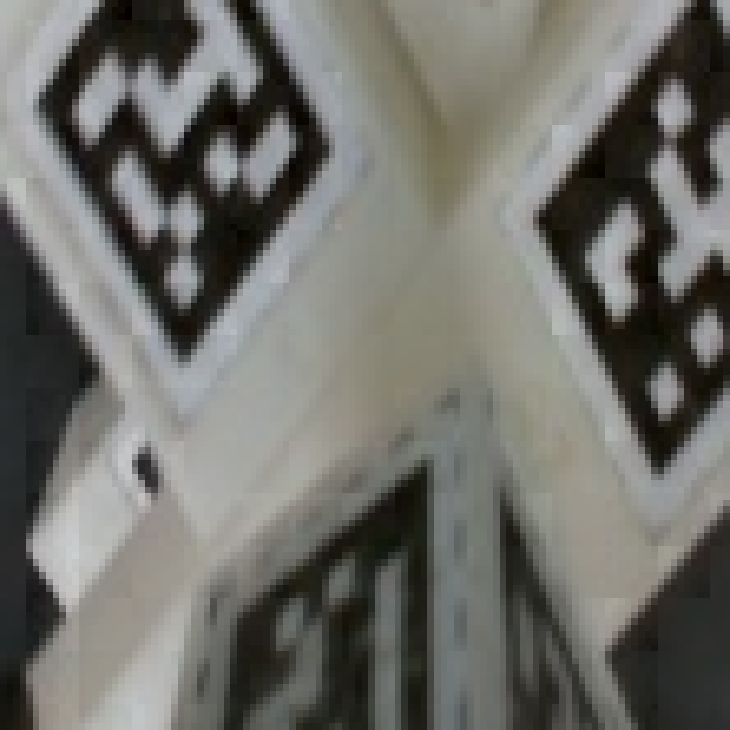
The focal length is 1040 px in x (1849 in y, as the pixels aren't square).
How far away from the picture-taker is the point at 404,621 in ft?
0.266

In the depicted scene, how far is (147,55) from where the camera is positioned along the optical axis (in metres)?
0.097

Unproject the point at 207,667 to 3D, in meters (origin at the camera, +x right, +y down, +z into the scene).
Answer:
(-0.013, 0.014, 0.085)

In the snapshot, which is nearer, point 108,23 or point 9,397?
point 108,23

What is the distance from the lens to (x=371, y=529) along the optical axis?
0.289 feet

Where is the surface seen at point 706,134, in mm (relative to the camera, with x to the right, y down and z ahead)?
(32, -12, 97)

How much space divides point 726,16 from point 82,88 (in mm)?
60

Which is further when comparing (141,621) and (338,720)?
(141,621)

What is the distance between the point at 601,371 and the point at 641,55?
18 millimetres

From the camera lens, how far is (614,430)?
103mm

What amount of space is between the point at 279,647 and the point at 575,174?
3.7cm

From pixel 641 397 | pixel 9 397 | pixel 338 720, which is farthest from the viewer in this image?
pixel 9 397

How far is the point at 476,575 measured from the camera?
0.262 ft

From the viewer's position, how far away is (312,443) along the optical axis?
105 millimetres

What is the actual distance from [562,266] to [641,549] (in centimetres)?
1.9

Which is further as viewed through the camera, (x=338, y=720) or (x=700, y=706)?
(x=700, y=706)

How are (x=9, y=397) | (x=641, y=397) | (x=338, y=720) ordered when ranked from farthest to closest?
(x=9, y=397)
(x=641, y=397)
(x=338, y=720)

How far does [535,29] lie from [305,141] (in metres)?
0.025

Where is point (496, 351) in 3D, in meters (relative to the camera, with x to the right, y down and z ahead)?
(0.013, -0.001, 0.102)

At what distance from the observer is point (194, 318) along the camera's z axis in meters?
0.103

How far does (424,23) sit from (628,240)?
2.4 cm

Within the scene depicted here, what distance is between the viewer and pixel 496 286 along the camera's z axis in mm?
101

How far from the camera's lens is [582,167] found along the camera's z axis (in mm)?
98
